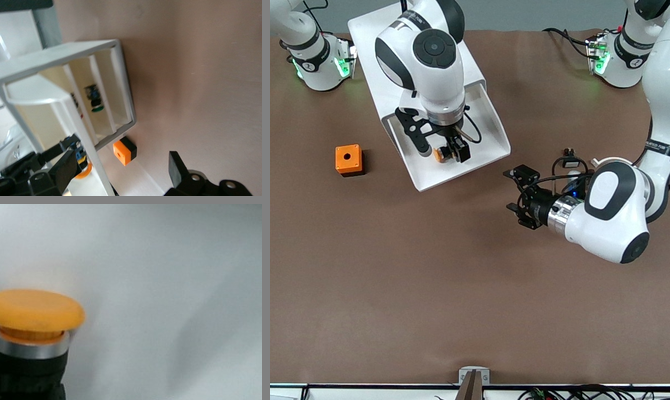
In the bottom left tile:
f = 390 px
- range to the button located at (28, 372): 15 cm
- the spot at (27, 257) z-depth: 16 cm
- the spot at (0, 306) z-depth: 15 cm
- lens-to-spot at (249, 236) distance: 18 cm
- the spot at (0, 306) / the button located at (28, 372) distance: 3 cm
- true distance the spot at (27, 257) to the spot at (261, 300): 11 cm
